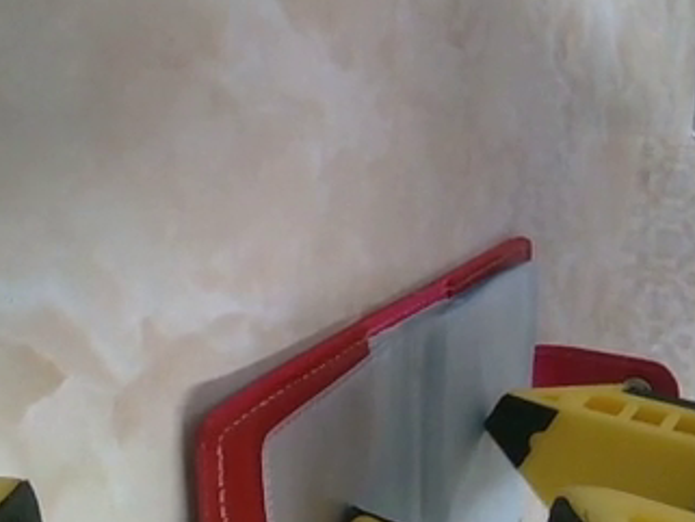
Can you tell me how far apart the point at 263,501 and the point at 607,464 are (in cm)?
10.8

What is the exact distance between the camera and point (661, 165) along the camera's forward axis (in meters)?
0.449

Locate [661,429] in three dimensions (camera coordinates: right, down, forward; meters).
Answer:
(0.079, 0.042, 0.223)

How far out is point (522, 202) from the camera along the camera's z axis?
0.276m

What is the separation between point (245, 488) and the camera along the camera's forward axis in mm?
156

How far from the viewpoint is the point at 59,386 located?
12.0 cm

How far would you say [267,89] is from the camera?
0.153 meters

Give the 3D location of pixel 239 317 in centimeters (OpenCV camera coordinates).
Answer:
(-2.0, 1.0, 15.5)

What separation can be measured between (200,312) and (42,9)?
58mm

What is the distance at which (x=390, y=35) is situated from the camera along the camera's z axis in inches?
7.43

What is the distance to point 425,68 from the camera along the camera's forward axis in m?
0.206

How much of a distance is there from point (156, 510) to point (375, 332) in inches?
2.80

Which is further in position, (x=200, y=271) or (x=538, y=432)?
(x=538, y=432)

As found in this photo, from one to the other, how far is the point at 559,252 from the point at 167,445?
20.6 centimetres

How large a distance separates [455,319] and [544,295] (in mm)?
86

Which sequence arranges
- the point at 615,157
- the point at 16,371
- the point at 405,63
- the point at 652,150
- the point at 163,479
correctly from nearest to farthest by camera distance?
the point at 16,371
the point at 163,479
the point at 405,63
the point at 615,157
the point at 652,150

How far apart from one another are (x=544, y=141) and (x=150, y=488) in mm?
191

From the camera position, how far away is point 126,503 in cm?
13.5

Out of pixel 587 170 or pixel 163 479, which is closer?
pixel 163 479

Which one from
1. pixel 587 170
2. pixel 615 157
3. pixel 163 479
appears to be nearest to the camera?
pixel 163 479

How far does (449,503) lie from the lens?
23.9cm

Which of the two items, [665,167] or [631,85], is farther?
[665,167]

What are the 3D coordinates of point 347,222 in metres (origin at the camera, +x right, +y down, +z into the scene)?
(0.000, -0.008, 0.183)
